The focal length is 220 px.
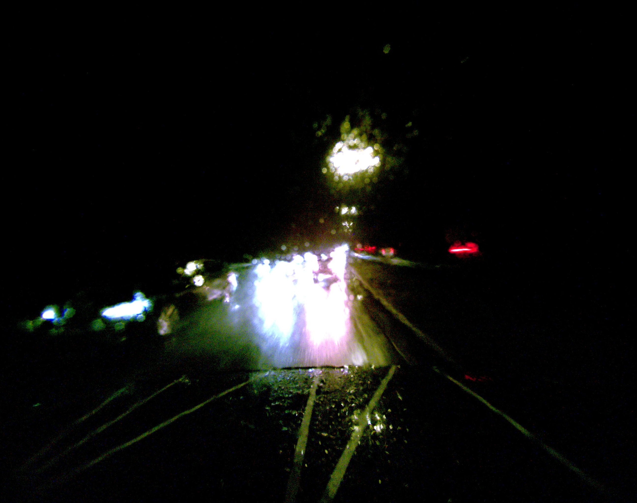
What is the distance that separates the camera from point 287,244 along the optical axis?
61.9 metres

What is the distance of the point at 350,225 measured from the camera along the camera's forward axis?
51810mm

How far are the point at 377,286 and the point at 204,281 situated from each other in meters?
6.23

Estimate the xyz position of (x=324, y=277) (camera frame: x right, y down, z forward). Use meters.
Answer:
(0.27, 1.37, 13.25)

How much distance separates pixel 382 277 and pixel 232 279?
270 inches

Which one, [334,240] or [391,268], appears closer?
[391,268]

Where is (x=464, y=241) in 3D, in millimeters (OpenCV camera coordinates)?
(17753, -1510, 27485)

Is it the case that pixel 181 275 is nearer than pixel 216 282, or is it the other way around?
pixel 181 275

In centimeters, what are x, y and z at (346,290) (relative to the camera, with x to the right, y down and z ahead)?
(108, 149, 901)

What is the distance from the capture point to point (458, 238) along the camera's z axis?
27.5 metres

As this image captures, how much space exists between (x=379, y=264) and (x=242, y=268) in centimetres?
1508

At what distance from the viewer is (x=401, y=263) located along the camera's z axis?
11365 mm

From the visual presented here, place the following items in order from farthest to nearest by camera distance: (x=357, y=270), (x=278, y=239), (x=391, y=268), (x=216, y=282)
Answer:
(x=278, y=239)
(x=357, y=270)
(x=391, y=268)
(x=216, y=282)

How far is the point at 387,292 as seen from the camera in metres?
7.87

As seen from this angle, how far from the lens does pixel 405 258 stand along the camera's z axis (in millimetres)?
11862

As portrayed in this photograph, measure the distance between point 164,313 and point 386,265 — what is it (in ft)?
39.2

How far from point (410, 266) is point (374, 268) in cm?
495

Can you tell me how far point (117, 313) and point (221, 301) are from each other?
3.05 metres

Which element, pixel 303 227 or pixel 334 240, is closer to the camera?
pixel 334 240

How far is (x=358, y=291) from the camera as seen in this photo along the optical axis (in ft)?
29.2

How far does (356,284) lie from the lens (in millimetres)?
10449

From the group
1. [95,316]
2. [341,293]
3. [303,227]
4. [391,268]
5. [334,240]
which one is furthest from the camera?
[303,227]

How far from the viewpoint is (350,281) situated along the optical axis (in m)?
11.7
